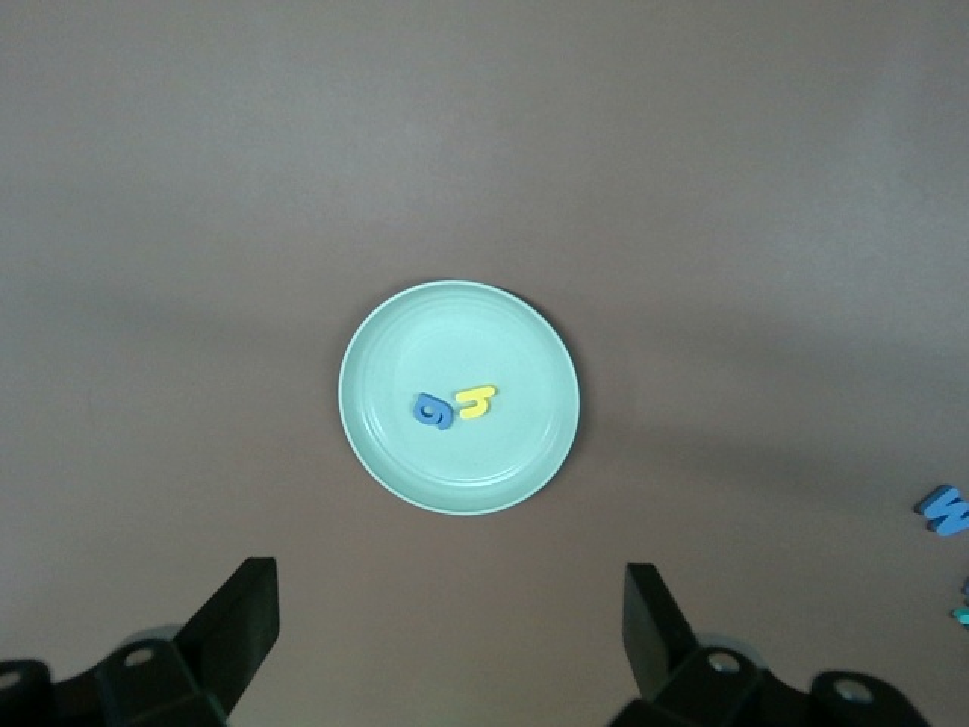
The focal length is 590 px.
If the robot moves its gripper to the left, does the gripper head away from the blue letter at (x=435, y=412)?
no
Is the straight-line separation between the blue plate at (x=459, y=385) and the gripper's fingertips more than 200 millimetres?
yes
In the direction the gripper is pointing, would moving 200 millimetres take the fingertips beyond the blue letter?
no
